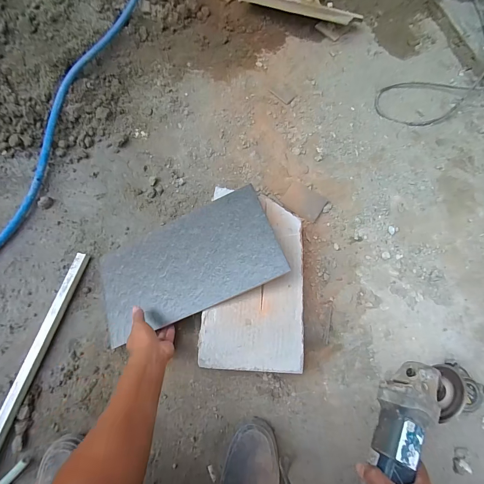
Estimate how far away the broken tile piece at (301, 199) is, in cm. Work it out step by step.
Endpoints: (286, 190), (321, 213)
Physical size ~ 10.3 cm
Size in pixels = sqrt((321 - 286)**2 + (213 - 190)**2) = 42 px
Focal length ~ 290 px
Depth = focal length * physical size / size in pixels = 290 * 10.3 / 42 = 71.1 cm
